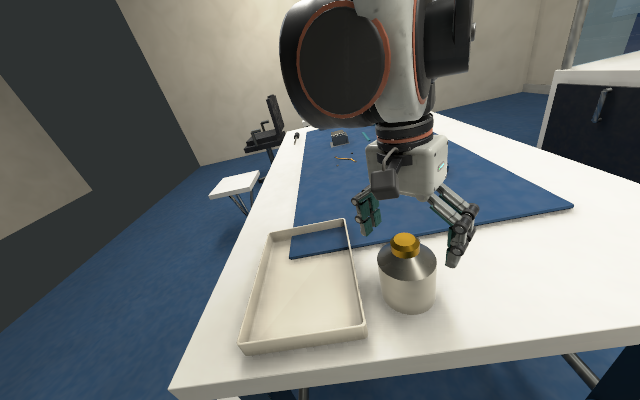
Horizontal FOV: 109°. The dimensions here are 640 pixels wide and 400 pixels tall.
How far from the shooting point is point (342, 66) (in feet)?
0.416

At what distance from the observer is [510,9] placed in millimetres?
3437

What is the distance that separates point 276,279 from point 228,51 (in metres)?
4.244

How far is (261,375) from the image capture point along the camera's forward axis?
33.6cm

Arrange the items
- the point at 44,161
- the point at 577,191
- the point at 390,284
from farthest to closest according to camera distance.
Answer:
1. the point at 44,161
2. the point at 577,191
3. the point at 390,284

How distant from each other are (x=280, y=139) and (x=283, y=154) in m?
1.457

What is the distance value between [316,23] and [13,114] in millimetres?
6493

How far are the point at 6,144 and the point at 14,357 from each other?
4.305 metres

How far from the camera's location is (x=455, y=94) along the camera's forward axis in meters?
3.994

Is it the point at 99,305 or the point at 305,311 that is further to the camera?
the point at 99,305

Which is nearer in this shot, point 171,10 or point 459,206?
point 459,206

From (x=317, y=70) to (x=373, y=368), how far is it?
37.8 cm

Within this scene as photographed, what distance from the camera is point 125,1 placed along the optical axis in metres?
3.313

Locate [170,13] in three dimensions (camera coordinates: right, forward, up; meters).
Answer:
(-2.202, 3.388, 2.747)

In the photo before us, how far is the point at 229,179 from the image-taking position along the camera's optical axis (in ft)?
6.610

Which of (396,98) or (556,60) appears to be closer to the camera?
(396,98)

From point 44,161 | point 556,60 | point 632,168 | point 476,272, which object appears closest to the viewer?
point 476,272

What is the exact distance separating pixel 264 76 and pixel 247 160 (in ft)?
4.691

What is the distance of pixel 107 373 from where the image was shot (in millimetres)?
1200

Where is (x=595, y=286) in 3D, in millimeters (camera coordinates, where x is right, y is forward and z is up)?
(405, 338, -127)

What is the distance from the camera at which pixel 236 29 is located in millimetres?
3495

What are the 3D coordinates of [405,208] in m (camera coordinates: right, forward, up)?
(0.218, 0.586, -0.022)

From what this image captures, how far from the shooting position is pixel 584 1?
1.433 meters
